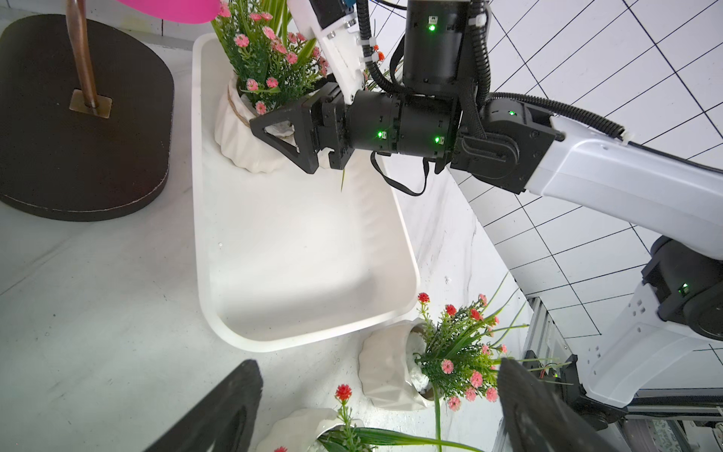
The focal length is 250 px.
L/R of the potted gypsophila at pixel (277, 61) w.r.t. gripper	Left.
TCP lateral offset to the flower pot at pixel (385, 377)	Right by 1.5 centimetres.
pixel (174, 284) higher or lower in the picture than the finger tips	Higher.
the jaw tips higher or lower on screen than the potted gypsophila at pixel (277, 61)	Lower.
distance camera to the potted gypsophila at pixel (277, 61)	24.1 centimetres.
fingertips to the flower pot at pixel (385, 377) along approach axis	11.7 centimetres.
